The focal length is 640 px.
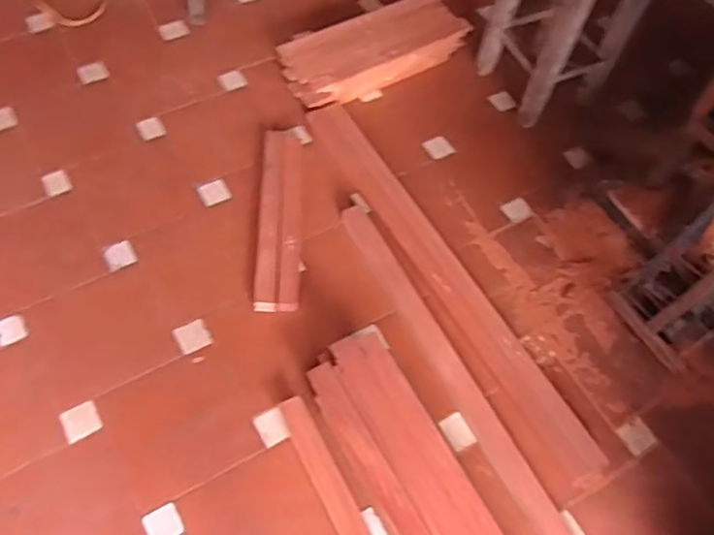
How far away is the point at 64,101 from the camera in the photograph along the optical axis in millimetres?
1953

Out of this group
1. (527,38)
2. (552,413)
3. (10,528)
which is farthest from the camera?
(527,38)

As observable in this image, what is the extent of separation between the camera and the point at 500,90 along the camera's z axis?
81.04 inches

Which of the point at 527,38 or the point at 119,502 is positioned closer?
the point at 119,502

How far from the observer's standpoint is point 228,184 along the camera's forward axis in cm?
181.2

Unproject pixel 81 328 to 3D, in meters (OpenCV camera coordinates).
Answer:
(-0.687, 0.151, 1.599)

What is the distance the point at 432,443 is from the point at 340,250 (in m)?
0.596

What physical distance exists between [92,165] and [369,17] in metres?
0.983

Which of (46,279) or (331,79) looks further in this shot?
(331,79)

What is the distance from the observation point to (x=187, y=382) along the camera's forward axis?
1.500m

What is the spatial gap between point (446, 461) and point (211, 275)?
0.825 meters

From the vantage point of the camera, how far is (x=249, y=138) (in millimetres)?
1898

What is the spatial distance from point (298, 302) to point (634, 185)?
1044mm

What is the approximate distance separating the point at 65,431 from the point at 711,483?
1.466 metres

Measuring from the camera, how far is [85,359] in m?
1.586

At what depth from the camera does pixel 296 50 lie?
6.585ft

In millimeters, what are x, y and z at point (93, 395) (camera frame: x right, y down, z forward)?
(-608, 297, 1482)

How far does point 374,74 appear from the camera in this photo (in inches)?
77.89

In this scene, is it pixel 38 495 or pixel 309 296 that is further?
pixel 309 296

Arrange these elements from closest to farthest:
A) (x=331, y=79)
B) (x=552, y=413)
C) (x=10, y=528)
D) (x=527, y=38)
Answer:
(x=10, y=528), (x=552, y=413), (x=331, y=79), (x=527, y=38)

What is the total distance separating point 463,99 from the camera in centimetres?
204.6

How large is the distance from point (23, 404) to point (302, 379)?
622 millimetres

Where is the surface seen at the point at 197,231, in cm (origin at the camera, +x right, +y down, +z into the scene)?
(-43.9, -10.0, 176.6)
